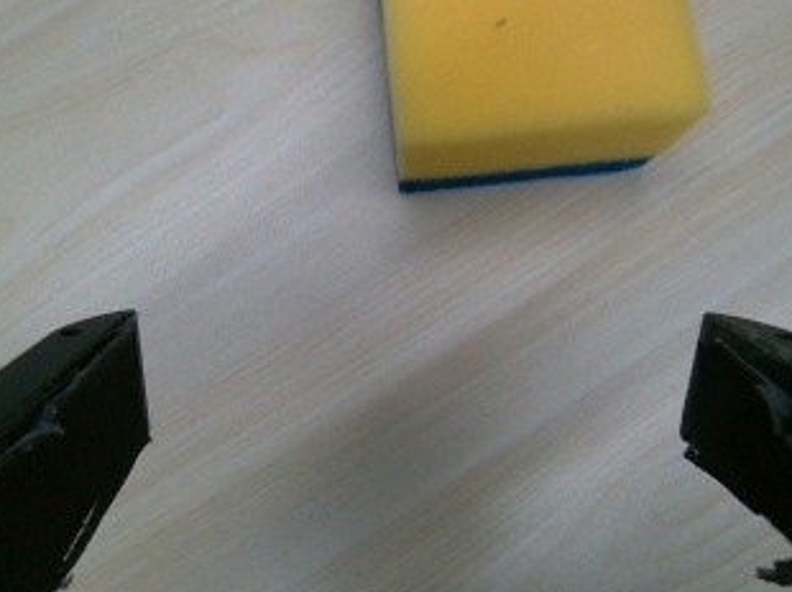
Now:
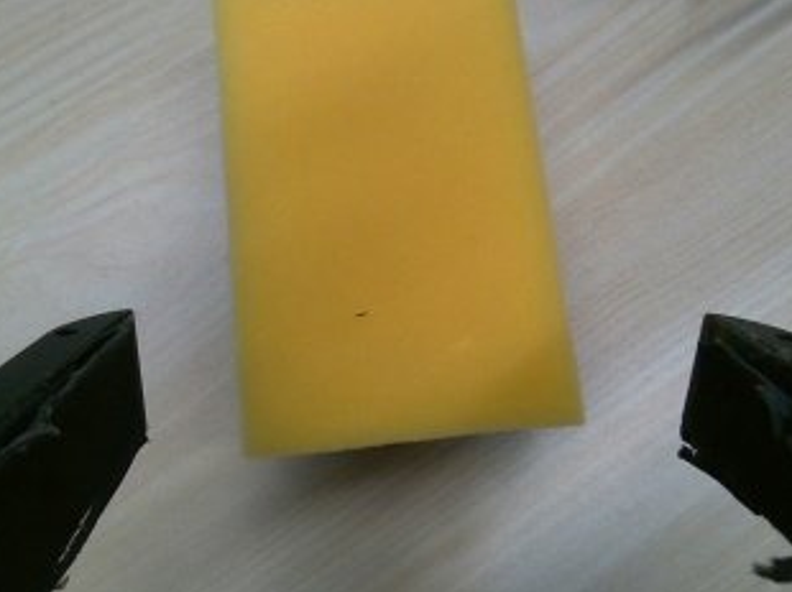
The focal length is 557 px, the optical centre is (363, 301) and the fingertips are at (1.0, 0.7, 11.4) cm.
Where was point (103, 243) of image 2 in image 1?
[245, 30]
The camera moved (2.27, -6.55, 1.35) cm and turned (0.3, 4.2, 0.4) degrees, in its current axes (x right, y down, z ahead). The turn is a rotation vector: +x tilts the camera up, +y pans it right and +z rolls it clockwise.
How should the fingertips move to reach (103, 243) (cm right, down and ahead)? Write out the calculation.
Same point in image 1: (245, 30)
Lens distortion: small
Corrected for the turn = (245, 30) rotated by (-0.3, -4.2, -0.4) degrees = (200, 30)
Disparity in y = 30 - 243 = -213 px
Pixels from centre = 30 - 301 = -271 px
Depth = (focal length * move down - pixels from centre * move ahead) / disparity = (557 * (-6.55) - (-271) * 1.35) / (-213) = (-3648.35 - (-365.85)) / (-213) = -3282.5 / (-213) = 15.4 cm
Right of the camera = (x - centre x) * depth / focal length = (103 - 363) * 15.4 / 557 = -7.2 cm
Down from the camera = (y - centre y) * depth / focal length = (243 - 301) * 15.4 / 557 = -1.6 cm
Offset = (right, down, depth) - fingertips = (-7.2, -1.6, 15.4) - (1.0, 0.7, 11.4) = (-8.2, -2.3, 4.0) cm
Would closing now pinch that exact spot? no
